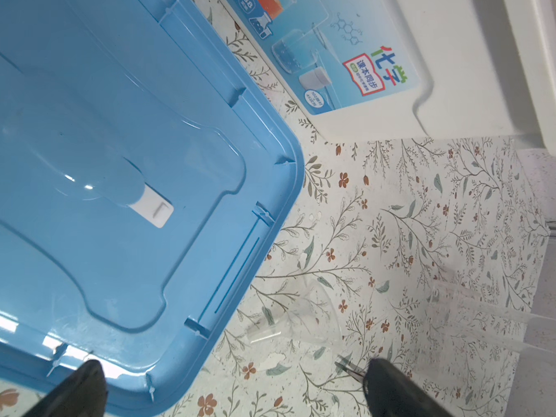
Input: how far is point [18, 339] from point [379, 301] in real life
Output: About 36.8 cm.
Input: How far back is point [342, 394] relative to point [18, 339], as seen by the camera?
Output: By about 19.5 cm.
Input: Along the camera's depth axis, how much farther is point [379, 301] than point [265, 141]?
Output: I'd say 12.8 cm.
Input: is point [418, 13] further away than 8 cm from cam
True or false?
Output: True.
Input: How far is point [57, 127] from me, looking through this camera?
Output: Estimated at 15.4 cm.
